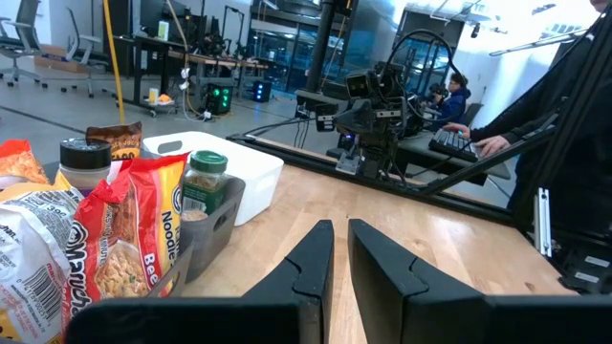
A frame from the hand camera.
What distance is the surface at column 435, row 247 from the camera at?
About 20.8 inches
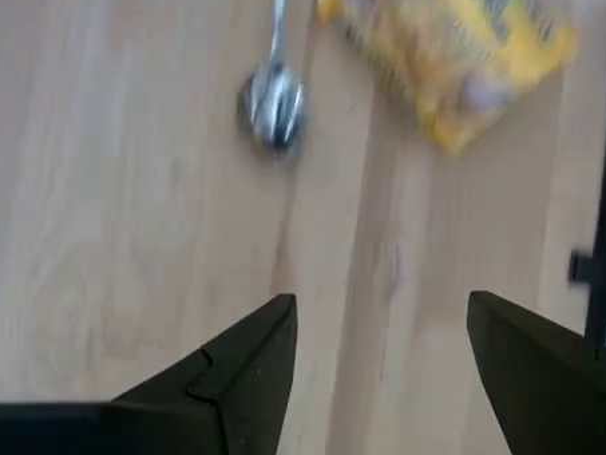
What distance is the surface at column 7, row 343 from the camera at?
About 9.1 inches
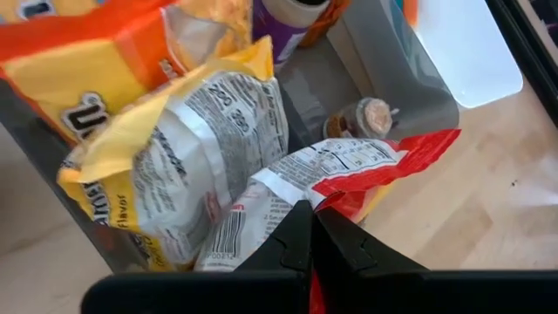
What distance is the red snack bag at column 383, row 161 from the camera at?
About 4.9 inches
